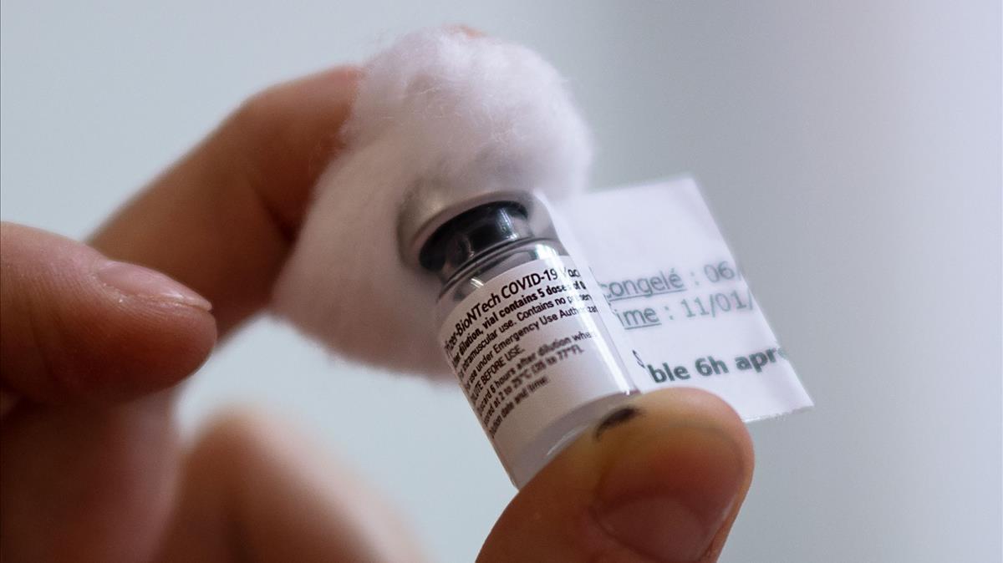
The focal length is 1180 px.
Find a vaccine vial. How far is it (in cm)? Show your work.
Position in the image: (518, 327)
Opposite edges: (468, 204), (565, 443)
Size in pixels = sqrt((565 - 468)**2 + (443 - 204)**2) = 258 px
Physical size ~ 3.1 cm
Depth = focal length * physical size / size in pixels = 1180 * 3.1 / 258 = 14.2 cm
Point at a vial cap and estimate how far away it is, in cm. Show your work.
Position in the image: (453, 204)
Opposite edges: (397, 224), (532, 194)
Size in pixels = sqrt((532 - 397)**2 + (224 - 194)**2) = 138 px
Physical size ~ 1.8 cm
Depth = focal length * physical size / size in pixels = 1180 * 1.8 / 138 = 15.4 cm
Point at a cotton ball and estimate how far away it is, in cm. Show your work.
Position in the image: (406, 149)
Opposite edges: (313, 336), (517, 47)
Size in pixels = sqrt((517 - 313)**2 + (336 - 47)**2) = 354 px
Physical size ~ 4.8 cm
Depth = focal length * physical size / size in pixels = 1180 * 4.8 / 354 = 16.0 cm
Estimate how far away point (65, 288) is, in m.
0.168
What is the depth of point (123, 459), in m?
0.192
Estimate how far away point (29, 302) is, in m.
0.167
